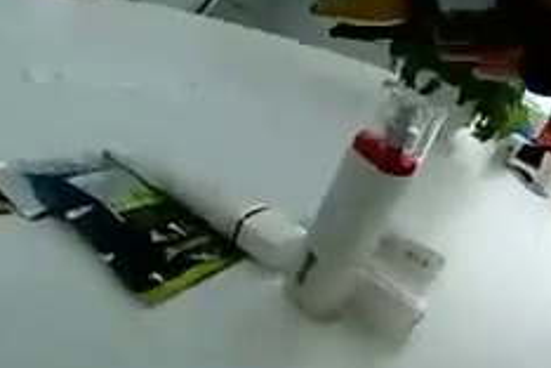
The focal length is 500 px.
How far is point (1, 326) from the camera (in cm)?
23.3
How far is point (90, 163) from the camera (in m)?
0.394
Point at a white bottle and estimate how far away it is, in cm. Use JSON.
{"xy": [373, 175], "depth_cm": 29.6}
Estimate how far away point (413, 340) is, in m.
0.372
